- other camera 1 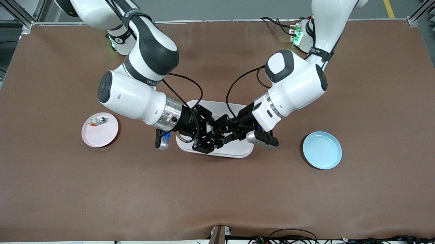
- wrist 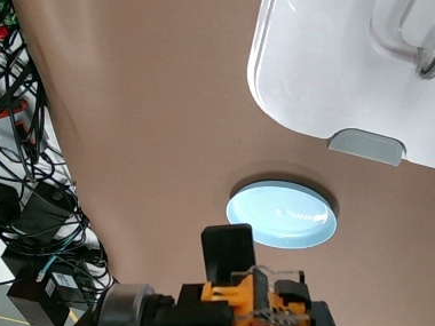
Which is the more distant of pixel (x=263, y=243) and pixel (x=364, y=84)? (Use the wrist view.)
I think pixel (x=263, y=243).

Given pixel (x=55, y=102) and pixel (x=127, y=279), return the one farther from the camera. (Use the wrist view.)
Pixel (x=127, y=279) is deeper.

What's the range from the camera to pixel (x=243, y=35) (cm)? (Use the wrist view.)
It's roughly 50.7 centimeters from the lens.

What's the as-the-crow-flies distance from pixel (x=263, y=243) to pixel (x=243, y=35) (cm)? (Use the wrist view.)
About 42.7 centimeters, straight-line.

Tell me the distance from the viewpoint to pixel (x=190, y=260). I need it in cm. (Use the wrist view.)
Its depth is about 96.2 centimeters.

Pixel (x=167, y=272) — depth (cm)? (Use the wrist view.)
Somewhere near 103.1 centimeters.

